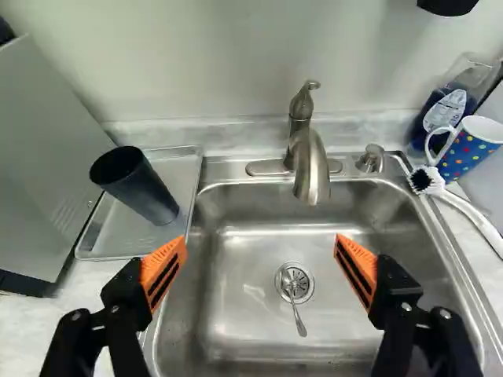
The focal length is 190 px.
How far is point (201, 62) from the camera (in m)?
0.40
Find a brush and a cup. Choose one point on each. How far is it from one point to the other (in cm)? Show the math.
Brush: at (471, 216), depth: about 39.1 cm
Cup: at (142, 192), depth: about 33.2 cm
Offset across the image: about 66.5 cm
Depth offset = 39.1 - 33.2 = 5.9 cm
Straight-line distance = sqrt(offset across the image^2 + depth offset^2) = sqrt(66.5^2 + 5.9^2) = 66.8 cm
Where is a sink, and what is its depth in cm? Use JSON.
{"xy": [236, 315], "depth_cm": 50.1}
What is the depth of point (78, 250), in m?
0.38
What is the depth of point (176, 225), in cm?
42.7
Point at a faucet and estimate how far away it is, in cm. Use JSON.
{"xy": [306, 157], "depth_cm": 25.6}
